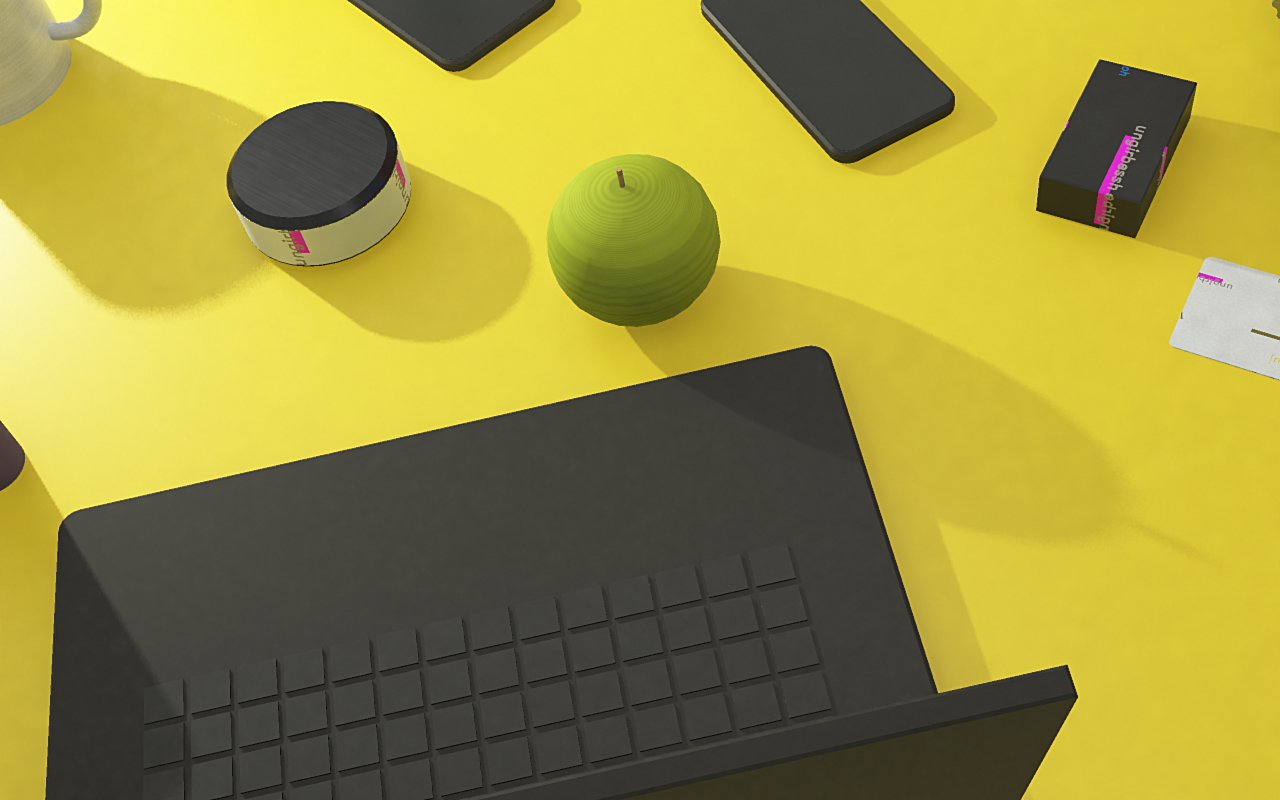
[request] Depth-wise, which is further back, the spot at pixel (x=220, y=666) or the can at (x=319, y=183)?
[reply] can at (x=319, y=183)
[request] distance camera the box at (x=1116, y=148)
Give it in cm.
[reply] 71.8
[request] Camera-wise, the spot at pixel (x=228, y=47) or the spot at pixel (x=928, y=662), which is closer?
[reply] spot at pixel (x=928, y=662)
